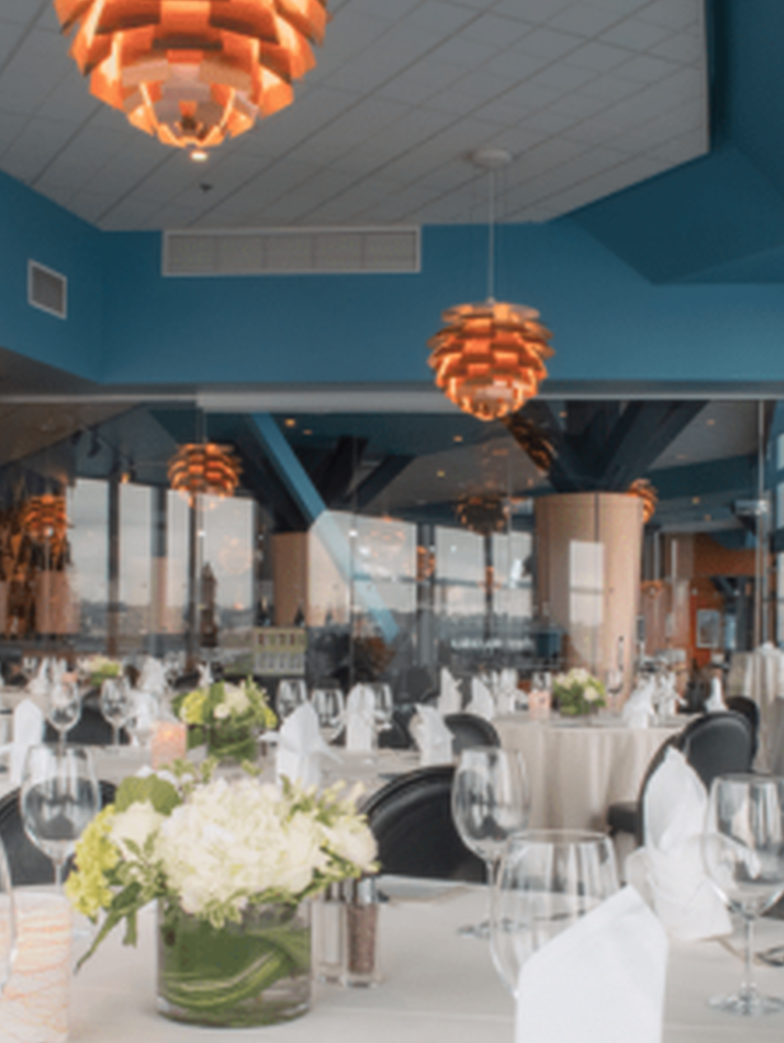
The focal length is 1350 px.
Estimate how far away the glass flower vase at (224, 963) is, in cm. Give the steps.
Opposite edges: (156, 963), (311, 963)
True size ≈ 16.8 cm
Size in pixels = 311 - 156 = 155 px
Depth = focal length · true size / size in pixels = 1350 · 16.8 / 155 = 146.3 cm
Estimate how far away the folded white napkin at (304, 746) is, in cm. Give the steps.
Opposite edges: (309, 703), (296, 785)
True size ≈ 19.5 cm
Size in pixels = √((309 - 296)² + (785 - 703)²) = 83 px
Depth = focal length · true size / size in pixels = 1350 · 19.5 / 83 = 317.2 cm
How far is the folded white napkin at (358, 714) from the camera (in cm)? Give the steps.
Opposite edges: (360, 684), (360, 754)
True size ≈ 25.4 cm
Size in pixels = 754 - 684 = 70 px
Depth = focal length · true size / size in pixels = 1350 · 25.4 / 70 = 489.9 cm
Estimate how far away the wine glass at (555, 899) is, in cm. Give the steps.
Opposite edges: (492, 955), (611, 839)
True size ≈ 15.1 cm
Size in pixels = √((611 - 492)² + (955 - 839)²) = 166 px
Depth = focal length · true size / size in pixels = 1350 · 15.1 / 166 = 122.8 cm
